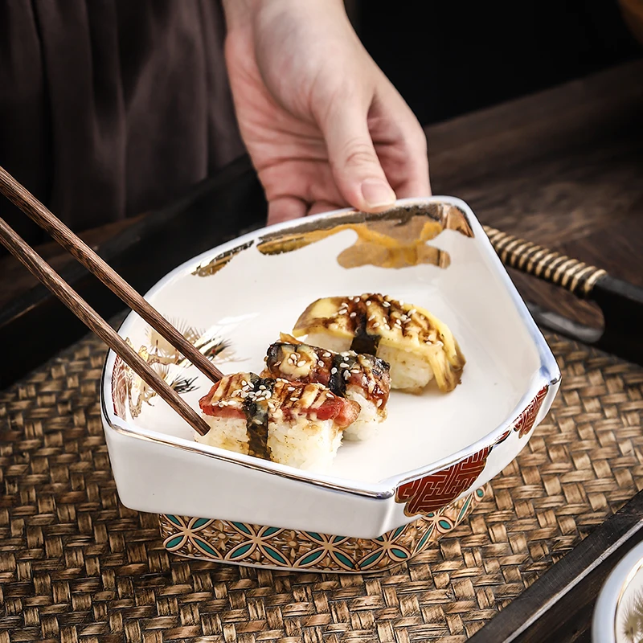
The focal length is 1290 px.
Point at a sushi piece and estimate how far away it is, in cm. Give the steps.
Position in the image: (386, 338)
Edges: (305, 309), (463, 366)
Apparent span = √((463 - 305)² + (366 - 309)²) = 168 px
Actual span ≈ 7.5 cm
Distance = focal length · actual span / apparent span = 1290 · 7.5 / 168 = 57.6 cm
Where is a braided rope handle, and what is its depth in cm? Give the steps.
Position in the image: (545, 263)
Edges: (484, 227), (593, 284)
Apparent span = √((593 - 484)² + (284 - 227)²) = 123 px
Actual span ≈ 6.2 cm
Distance = focal length · actual span / apparent span = 1290 · 6.2 / 123 = 65.0 cm
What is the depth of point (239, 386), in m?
0.534
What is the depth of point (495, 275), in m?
0.595
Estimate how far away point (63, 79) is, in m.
0.703
